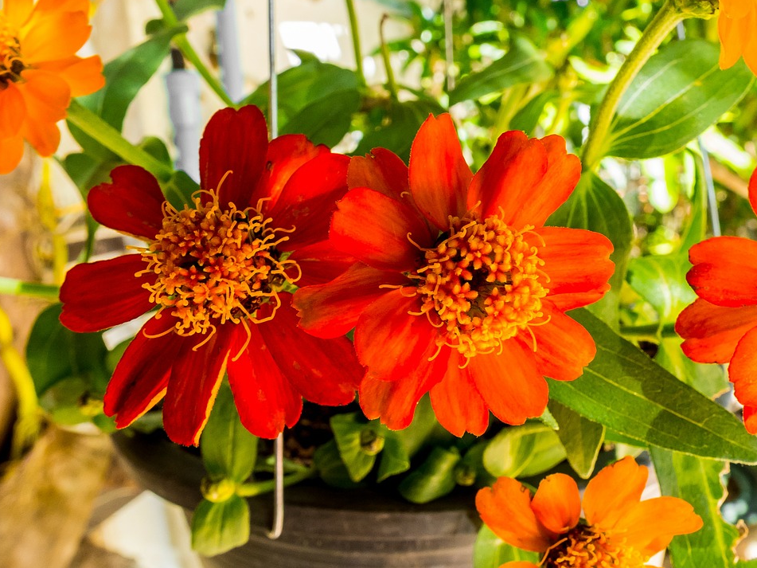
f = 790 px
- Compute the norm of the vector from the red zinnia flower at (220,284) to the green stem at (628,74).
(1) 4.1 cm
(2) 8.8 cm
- (2)
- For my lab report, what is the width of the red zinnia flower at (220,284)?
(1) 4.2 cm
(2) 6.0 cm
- (2)
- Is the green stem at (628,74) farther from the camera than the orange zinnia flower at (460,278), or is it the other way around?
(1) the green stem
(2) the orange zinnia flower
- (1)
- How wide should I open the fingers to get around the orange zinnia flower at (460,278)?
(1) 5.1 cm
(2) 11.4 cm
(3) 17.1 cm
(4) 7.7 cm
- (1)
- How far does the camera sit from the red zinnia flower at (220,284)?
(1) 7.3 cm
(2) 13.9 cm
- (2)
